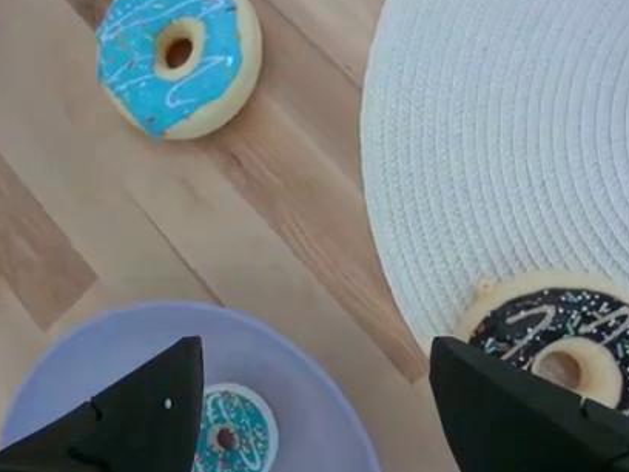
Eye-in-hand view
Query: In image pixels, stepping by dx = x of the chocolate donut at pixel (569, 357) minus x of the tiny teal donut at pixel (227, 437) moves you which way, left or right?
Result: Right
Query: To find the chocolate donut at pixel (569, 357) in the image after spotting the tiny teal donut at pixel (227, 437), should I look right or left?
Result: Right
